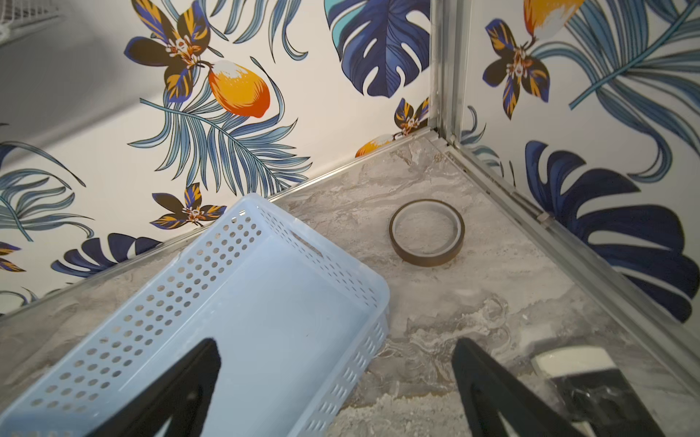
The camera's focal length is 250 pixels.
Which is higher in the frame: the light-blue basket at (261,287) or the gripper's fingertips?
the light-blue basket at (261,287)

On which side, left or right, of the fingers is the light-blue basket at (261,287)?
left

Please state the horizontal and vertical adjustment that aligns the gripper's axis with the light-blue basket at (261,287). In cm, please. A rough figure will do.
11 centimeters left and 15 centimeters down

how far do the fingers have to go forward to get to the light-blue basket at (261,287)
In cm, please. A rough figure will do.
20 centimeters

